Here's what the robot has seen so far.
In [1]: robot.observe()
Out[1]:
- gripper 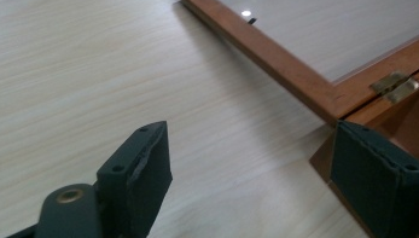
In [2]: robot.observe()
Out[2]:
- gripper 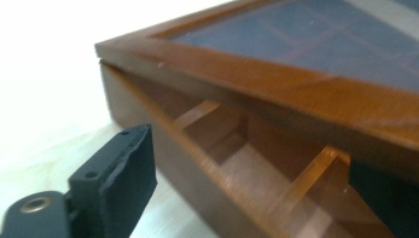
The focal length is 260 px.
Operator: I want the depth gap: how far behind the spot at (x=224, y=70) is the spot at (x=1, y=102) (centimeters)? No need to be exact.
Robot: Roughly 10 cm
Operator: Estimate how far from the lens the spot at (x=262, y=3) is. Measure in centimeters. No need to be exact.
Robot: Roughly 24 cm
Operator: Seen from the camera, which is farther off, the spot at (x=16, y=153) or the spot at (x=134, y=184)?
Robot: The spot at (x=16, y=153)
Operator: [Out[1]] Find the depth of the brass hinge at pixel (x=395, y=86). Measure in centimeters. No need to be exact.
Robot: Roughly 14 cm
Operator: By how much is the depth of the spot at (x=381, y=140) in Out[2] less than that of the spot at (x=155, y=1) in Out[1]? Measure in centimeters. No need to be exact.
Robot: 19 cm
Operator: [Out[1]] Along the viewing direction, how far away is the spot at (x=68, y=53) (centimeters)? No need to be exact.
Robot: Roughly 21 cm
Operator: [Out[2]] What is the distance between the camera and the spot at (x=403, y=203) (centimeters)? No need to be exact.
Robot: Roughly 7 cm
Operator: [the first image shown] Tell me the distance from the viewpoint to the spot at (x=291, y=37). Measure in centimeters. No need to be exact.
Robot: Roughly 23 cm
